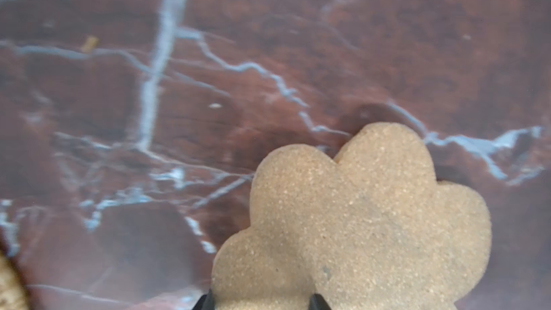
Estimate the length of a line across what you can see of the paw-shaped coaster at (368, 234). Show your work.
Physical size ≈ 11.1 cm
Opposite edges: (219, 251), (489, 251)
Size in the image = 489 − 219 = 270 px
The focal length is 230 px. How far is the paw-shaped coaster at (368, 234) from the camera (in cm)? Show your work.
Distance from the camera = focal length × physical size ÷ size in the image = 230 × 11.1 ÷ 270 = 9.5 cm
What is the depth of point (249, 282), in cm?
9.1
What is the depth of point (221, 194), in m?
0.092
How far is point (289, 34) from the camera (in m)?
0.081
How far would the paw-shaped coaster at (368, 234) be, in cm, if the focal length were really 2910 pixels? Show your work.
Distance from the camera = focal length × physical size ÷ size in the image = 2910 × 11.1 ÷ 270 = 119.6 cm
